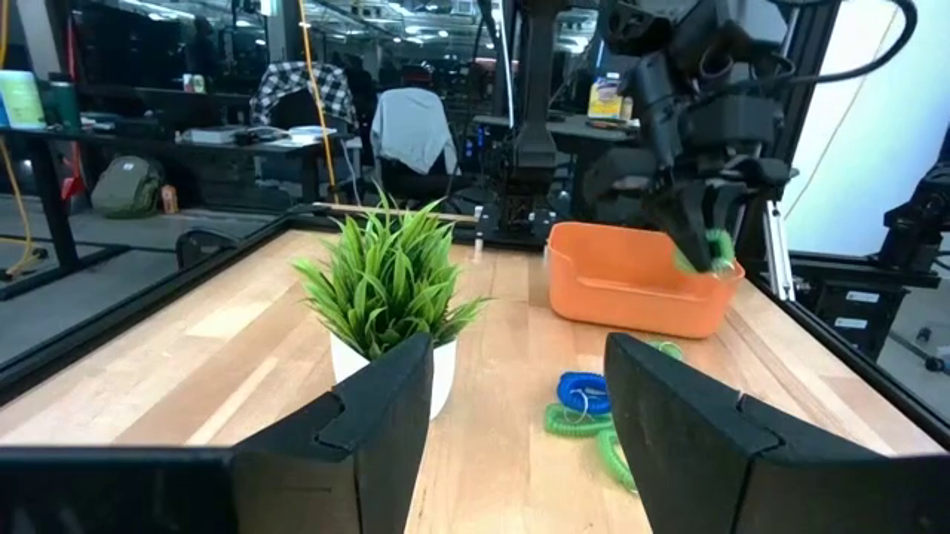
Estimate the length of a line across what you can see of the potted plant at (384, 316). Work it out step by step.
True span ≈ 8.6 cm
Edge pixels: (332, 340), (454, 286)
Apparent span = √((454 - 332)² + (340 - 286)²) = 133 px
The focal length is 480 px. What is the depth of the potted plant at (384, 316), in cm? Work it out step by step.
Depth = focal length × true span / apparent span = 480 × 8.6 / 133 = 31.0 cm
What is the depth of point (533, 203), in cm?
74.6
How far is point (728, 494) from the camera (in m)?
0.063
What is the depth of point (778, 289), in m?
0.638
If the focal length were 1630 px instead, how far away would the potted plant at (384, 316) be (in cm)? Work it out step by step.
Depth = focal length × true span / apparent span = 1630 × 8.6 / 133 = 105.4 cm
